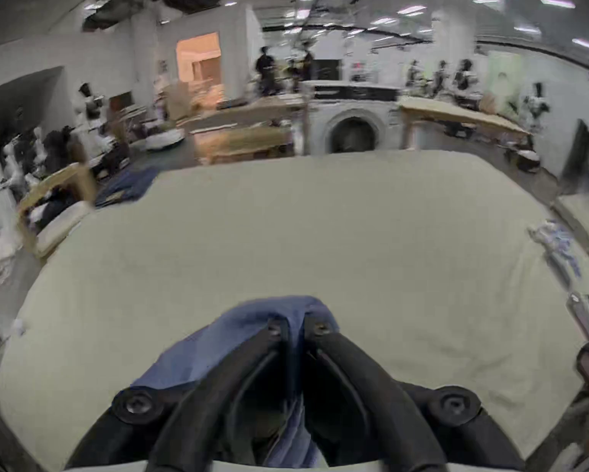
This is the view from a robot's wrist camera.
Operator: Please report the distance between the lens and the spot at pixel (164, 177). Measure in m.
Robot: It's roughly 0.813m from the lens.
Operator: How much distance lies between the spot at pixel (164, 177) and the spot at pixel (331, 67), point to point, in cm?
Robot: Around 780.0cm.
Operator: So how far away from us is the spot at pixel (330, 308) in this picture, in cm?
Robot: It's 36.0cm away.
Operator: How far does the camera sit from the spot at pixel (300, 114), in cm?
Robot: Approximately 126.9cm.
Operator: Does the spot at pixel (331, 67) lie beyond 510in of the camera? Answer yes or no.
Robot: no
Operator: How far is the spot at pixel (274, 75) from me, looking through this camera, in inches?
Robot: About 81.7in from the camera.
